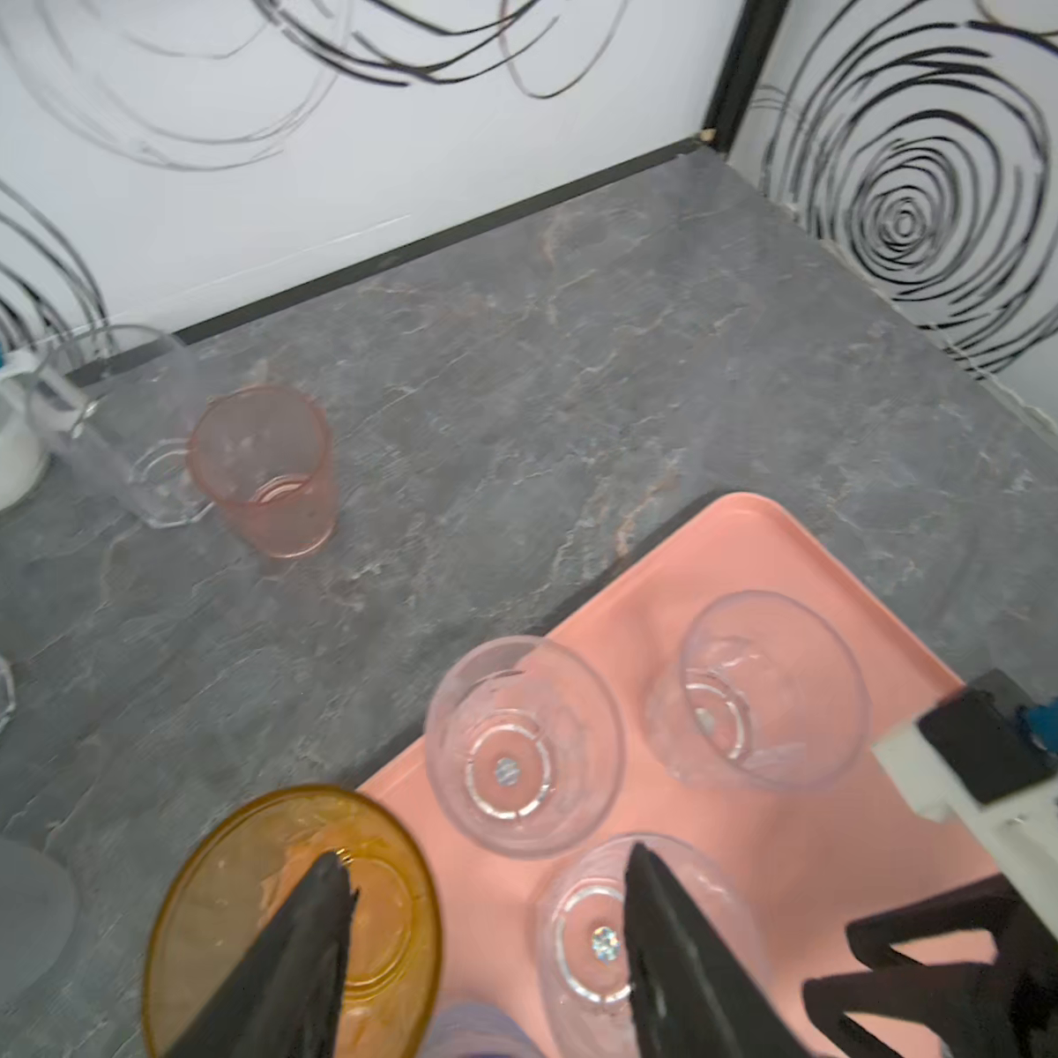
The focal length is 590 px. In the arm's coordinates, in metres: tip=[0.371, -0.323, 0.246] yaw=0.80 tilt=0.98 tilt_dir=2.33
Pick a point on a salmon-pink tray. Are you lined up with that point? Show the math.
Salmon-pink tray: at (827, 857)
Spot straight below the gripper: (455, 889)
Offset right in the image: about 0.198 m
Offset up in the image: about 0.013 m
Image right, in the arm's axes = (cos(yaw), sin(yaw)) = (cos(0.80), sin(0.80)) = (0.697, 0.717)
Image up, in the arm's axes = (-sin(yaw), cos(yaw)) = (-0.717, 0.697)
Move = offset right * image right + offset up * image up = 0.198 * (0.697, 0.717) + 0.013 * (-0.717, 0.697) = (0.129, 0.151) m
Goal = tip + move = (0.371, -0.323) + (0.129, 0.151) = (0.500, -0.172) m
Length of the move = sqrt(0.129^2 + 0.151^2) = 0.199 m
Lined up (within 0.02 m)? 0.199 >= 0.02, so no
